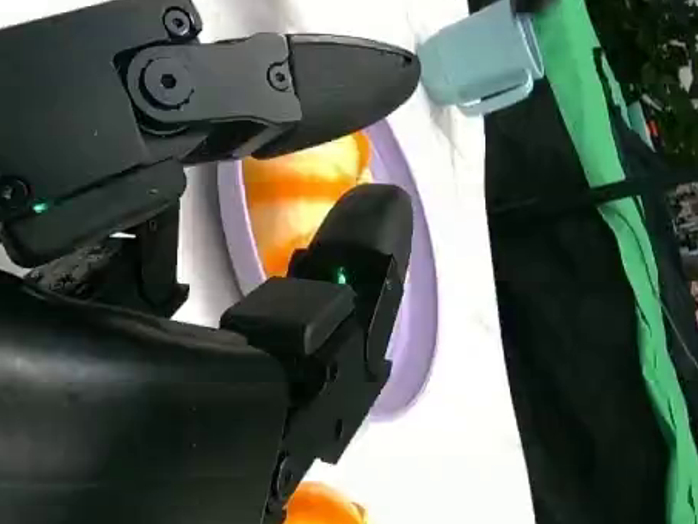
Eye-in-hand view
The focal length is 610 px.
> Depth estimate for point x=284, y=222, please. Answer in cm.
It's roughly 23.7 centimeters from the lens.
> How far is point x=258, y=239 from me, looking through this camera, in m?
Depth: 0.233 meters.
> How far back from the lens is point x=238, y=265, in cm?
21.9 centimeters from the camera.
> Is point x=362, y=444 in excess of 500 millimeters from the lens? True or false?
False.
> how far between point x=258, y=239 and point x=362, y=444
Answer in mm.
121 millimeters
